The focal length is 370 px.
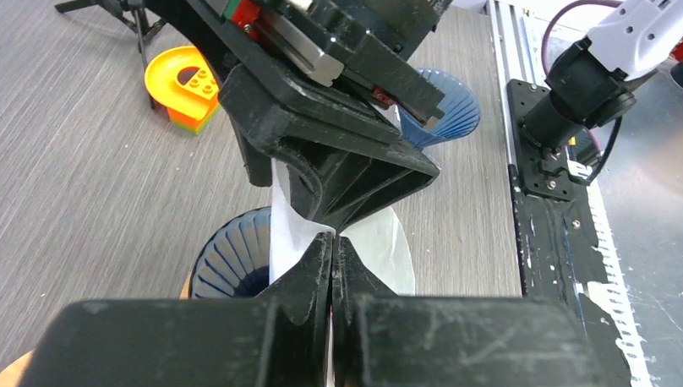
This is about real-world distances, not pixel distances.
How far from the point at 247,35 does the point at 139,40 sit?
1.251 ft

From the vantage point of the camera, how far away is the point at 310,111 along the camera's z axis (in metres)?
0.08

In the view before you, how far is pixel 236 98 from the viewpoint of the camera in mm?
85

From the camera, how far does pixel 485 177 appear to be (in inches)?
17.94

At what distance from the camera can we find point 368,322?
0.111 feet

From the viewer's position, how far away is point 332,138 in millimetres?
95

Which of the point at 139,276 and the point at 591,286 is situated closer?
the point at 139,276

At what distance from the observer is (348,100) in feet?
0.33

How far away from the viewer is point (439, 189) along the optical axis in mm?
431

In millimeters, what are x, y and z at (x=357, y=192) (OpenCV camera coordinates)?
(7, -1, 156)

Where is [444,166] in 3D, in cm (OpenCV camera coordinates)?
(12.6, -3.3, 44.9)

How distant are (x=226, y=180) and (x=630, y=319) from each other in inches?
18.15

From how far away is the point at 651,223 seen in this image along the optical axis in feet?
1.56

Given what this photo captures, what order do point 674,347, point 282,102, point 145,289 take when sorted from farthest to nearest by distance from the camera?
point 674,347 → point 145,289 → point 282,102

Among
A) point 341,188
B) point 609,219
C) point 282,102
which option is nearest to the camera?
point 282,102

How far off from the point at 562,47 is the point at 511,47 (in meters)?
0.11

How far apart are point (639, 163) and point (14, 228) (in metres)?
0.75

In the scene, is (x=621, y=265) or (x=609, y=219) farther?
(x=609, y=219)

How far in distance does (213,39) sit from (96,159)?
29.7 cm

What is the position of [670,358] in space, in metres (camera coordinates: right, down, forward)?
(0.347, 0.174, 0.384)

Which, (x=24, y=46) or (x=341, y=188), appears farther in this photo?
(x=24, y=46)

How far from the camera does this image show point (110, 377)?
0.03 metres

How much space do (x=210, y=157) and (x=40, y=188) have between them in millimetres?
152
